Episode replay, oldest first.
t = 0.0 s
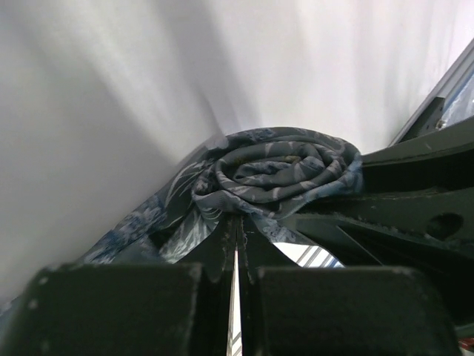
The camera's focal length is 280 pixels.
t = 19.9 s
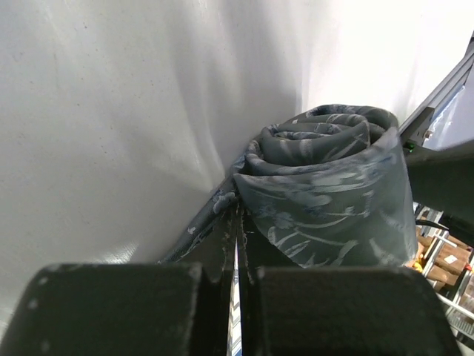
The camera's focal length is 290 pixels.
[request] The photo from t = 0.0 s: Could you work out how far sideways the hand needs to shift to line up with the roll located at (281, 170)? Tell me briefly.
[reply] Roughly 2.0cm to the right.
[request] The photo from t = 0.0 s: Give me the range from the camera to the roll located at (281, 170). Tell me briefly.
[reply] It's 12.1cm away.
